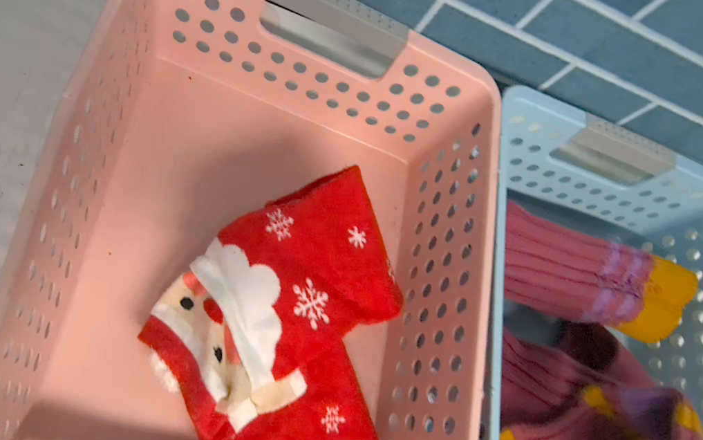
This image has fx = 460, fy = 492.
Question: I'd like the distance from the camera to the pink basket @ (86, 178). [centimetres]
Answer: I'd say 21.7 cm.

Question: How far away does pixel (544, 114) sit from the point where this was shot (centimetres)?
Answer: 31.3 cm or so.

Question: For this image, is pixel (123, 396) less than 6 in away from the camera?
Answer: No.

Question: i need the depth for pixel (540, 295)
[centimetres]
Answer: Close to 32.8 cm.

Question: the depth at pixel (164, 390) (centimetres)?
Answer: It's roughly 23.6 cm from the lens.

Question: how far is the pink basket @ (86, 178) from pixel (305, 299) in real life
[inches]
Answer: It's about 4.8 in.

